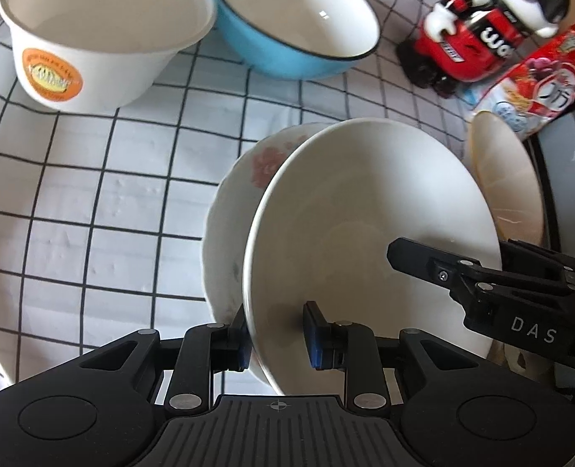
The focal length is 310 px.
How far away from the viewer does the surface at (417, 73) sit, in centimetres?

It's roughly 31.4 centimetres from the lens.

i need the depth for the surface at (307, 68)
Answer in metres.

The surface at (307, 68) sits about 0.198 metres away.

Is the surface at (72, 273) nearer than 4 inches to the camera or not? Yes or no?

no

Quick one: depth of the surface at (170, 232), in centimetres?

About 19.4 centimetres from the camera.

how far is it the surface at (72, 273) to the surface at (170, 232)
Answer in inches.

Best guess: 2.9 inches.

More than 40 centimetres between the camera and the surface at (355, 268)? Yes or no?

no

